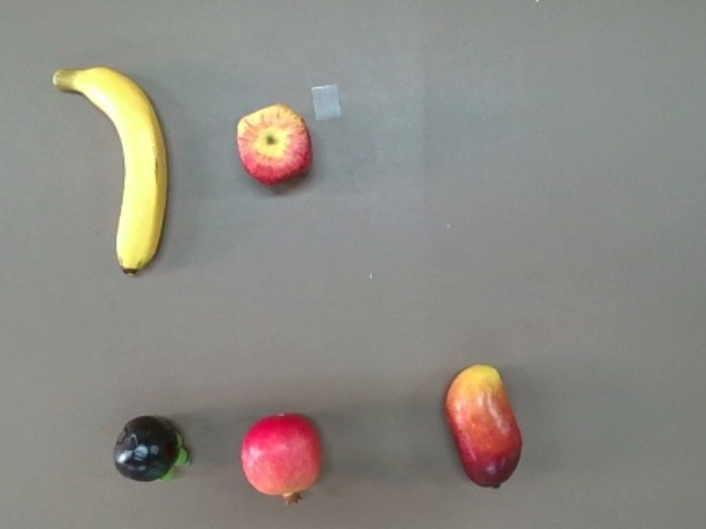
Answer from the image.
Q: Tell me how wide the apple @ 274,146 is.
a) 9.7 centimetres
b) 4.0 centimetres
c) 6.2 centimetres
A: c
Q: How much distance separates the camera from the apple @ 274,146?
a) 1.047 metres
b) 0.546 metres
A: b
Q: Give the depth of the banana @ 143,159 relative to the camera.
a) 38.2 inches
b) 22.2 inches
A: b
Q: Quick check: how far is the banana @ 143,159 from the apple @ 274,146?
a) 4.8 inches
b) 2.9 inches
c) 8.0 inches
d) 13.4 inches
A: a
